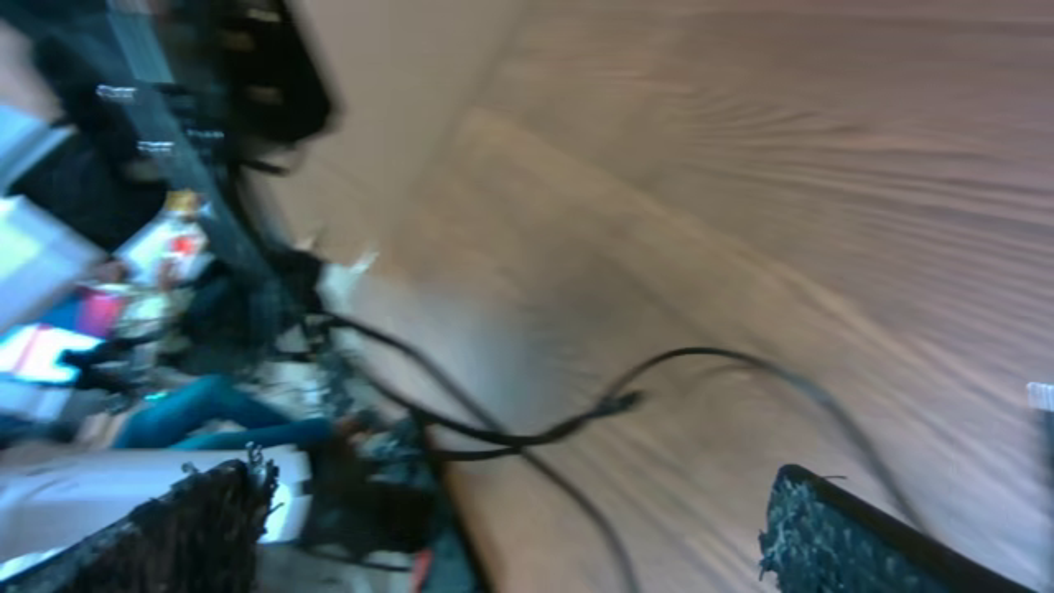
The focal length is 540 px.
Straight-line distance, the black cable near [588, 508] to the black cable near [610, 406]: 0.086 m.
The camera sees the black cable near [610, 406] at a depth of 0.466 m.
